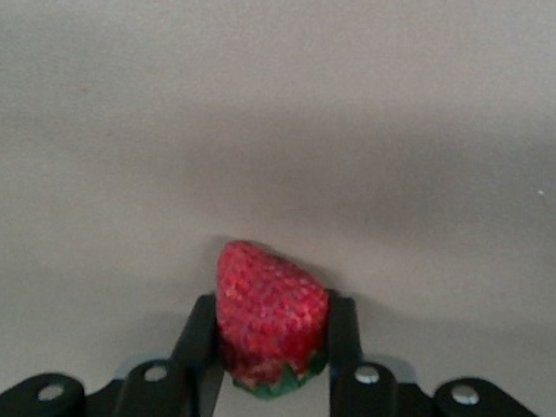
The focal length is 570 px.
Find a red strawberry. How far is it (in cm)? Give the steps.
Position in the image: (272, 302)
Opposite edges: (272, 255), (272, 397)
Size in pixels = 397 - 255 = 142 px
Physical size ≈ 3.4 cm
Distance = focal length · physical size / size in pixels = 570 · 3.4 / 142 = 13.6 cm
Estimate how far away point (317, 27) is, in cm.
14.5
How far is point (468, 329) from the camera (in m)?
0.16
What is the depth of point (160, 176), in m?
0.15
